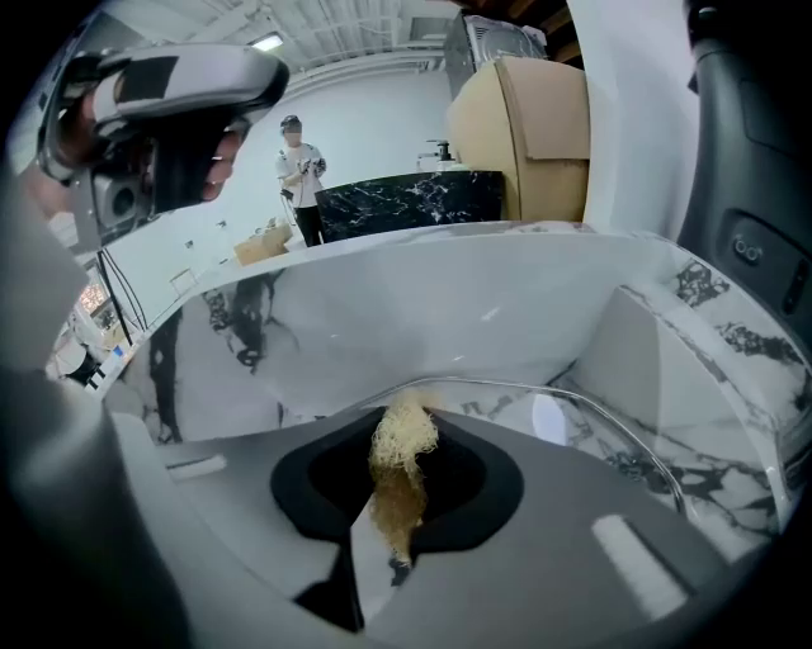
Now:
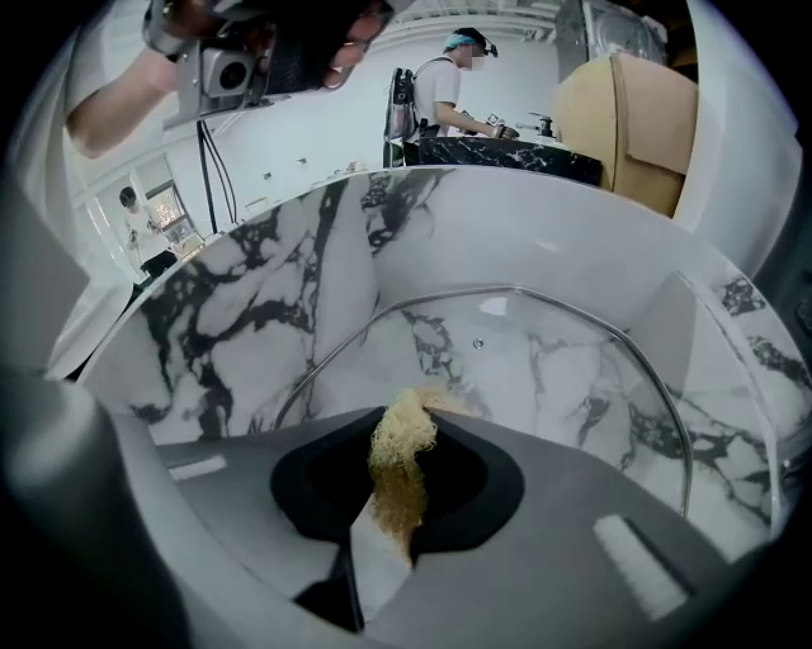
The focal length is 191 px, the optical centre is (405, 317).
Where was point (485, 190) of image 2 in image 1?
[332, 288]
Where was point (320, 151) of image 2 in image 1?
[237, 212]
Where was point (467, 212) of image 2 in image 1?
[323, 318]
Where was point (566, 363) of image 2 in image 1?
[514, 425]
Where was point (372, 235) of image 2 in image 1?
[238, 357]
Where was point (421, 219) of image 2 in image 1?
[276, 336]
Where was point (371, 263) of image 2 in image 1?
[252, 384]
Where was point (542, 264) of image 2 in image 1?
[447, 346]
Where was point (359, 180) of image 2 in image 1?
[195, 304]
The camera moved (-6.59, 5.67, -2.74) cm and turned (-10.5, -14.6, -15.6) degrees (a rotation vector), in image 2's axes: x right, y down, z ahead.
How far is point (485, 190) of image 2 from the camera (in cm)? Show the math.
Same point in image 1: (332, 288)
Lens distortion: too large to triangulate
Depth by eye ≈ 12.3 cm
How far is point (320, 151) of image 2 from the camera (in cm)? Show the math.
Same point in image 1: (237, 212)
Lens distortion: too large to triangulate
Depth by eye ≈ 242.8 cm
